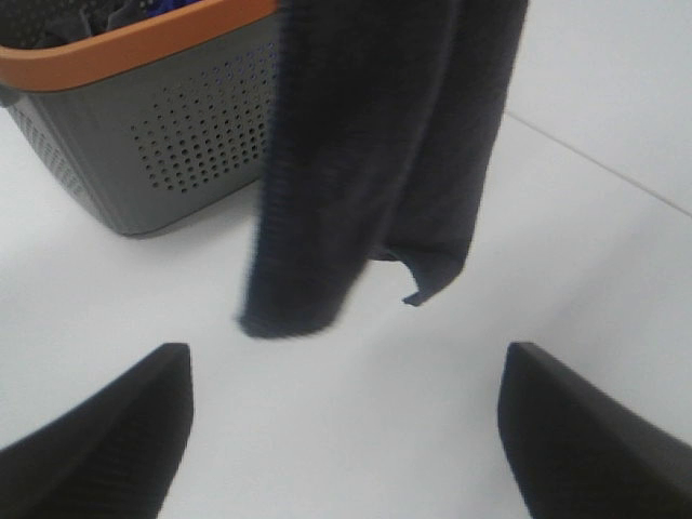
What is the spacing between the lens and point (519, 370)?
109mm

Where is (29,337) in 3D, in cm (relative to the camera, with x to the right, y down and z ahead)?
(-23.5, 7.2, 40.6)

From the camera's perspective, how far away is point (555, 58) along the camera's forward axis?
65.5 cm

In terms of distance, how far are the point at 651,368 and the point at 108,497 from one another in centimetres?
42.5

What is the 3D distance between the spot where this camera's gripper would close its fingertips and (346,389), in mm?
280

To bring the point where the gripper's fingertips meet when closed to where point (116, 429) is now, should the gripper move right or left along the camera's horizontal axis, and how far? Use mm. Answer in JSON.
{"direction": "left", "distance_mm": 35}

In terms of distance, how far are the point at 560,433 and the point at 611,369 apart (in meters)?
0.359

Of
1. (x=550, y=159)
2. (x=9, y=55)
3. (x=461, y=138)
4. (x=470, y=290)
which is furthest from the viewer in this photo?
(x=550, y=159)

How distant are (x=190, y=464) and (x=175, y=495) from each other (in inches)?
0.78

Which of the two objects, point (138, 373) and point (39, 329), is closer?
point (138, 373)

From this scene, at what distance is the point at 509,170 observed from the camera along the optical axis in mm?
535

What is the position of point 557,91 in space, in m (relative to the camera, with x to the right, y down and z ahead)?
(0.238, -0.169, 0.616)

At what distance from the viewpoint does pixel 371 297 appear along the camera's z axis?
43.9 centimetres

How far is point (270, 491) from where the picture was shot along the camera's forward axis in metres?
0.347

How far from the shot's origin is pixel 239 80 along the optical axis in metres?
0.408

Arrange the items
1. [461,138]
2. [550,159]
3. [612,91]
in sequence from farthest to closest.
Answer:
[612,91], [550,159], [461,138]

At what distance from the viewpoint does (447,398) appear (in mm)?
389

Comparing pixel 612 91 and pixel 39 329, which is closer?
pixel 39 329

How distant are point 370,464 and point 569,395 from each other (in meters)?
0.293

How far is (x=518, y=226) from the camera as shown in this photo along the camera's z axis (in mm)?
491

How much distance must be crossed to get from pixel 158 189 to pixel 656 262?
1.389 ft

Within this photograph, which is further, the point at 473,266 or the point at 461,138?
the point at 473,266

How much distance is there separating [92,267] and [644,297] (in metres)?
0.454

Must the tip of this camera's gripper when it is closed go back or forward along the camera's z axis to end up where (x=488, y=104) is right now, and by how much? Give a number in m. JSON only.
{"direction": "forward", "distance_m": 0.064}

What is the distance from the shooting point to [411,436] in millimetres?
371

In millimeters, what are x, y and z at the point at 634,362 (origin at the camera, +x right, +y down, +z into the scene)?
(217, 92, 412)

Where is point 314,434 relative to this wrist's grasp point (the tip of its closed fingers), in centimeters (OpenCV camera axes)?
(-2.2, 10.1, 25.0)
